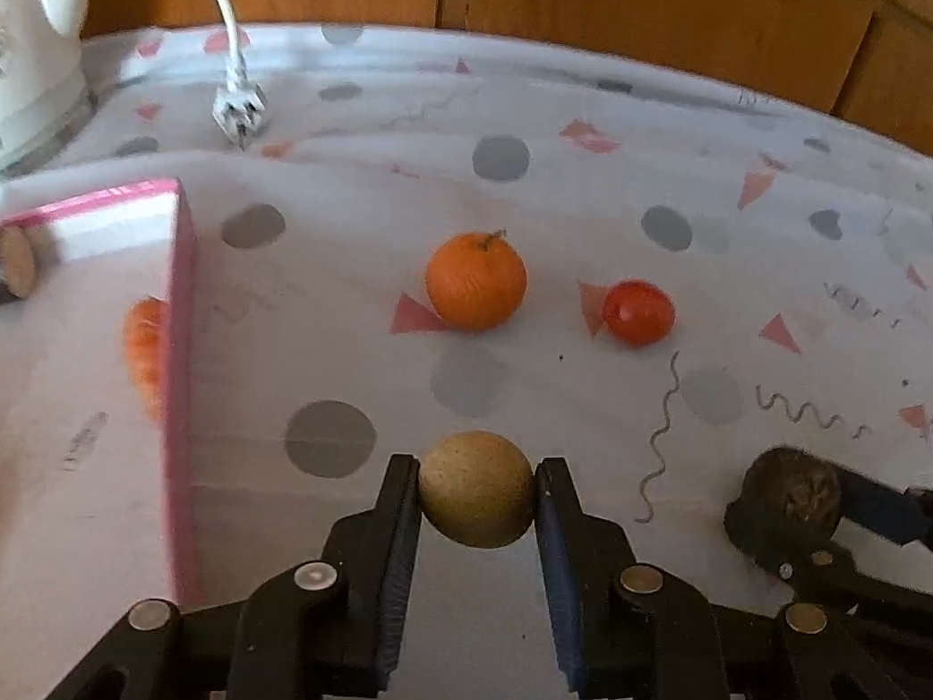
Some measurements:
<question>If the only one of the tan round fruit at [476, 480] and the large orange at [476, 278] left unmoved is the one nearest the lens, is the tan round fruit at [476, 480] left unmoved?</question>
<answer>Yes.</answer>
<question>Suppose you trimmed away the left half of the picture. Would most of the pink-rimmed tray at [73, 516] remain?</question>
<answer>No.</answer>
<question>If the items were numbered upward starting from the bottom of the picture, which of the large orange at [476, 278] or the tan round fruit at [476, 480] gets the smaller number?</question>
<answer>The tan round fruit.</answer>
